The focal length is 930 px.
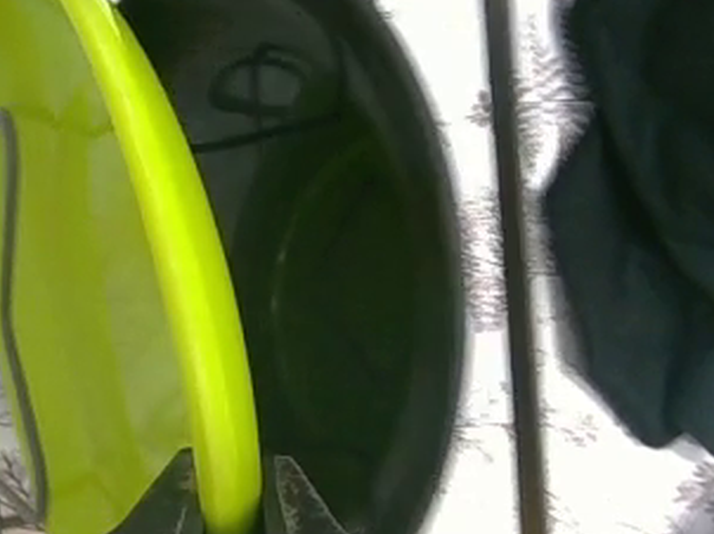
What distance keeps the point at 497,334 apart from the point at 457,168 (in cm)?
6.2

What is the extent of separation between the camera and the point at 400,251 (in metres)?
0.16

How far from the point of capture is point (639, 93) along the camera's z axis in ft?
1.19

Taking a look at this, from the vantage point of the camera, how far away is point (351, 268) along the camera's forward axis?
0.17 meters

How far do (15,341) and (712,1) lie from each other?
0.27 m

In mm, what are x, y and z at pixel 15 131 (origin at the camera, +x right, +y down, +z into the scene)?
(-73, -29, 193)

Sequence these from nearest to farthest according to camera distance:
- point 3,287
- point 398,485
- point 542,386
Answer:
point 398,485 < point 3,287 < point 542,386

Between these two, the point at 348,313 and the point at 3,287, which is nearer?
the point at 348,313

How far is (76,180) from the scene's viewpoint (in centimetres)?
18.2

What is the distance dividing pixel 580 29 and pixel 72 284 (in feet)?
0.79

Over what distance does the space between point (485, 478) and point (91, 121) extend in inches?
8.73

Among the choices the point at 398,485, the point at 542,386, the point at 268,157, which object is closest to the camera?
the point at 398,485

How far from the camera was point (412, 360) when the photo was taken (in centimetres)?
15.5

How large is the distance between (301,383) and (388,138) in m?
0.05

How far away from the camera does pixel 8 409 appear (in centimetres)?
24.6

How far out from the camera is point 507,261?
20.5 cm

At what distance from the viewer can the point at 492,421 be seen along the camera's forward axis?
1.130 feet

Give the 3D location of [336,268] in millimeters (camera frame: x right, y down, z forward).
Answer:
(-4, 0, 172)

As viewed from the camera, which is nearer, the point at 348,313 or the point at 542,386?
the point at 348,313

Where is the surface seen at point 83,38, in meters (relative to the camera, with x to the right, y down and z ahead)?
(-0.039, -0.032, 0.131)

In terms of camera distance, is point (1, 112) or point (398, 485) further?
point (1, 112)

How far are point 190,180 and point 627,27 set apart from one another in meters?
0.27

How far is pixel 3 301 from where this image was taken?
0.21 metres
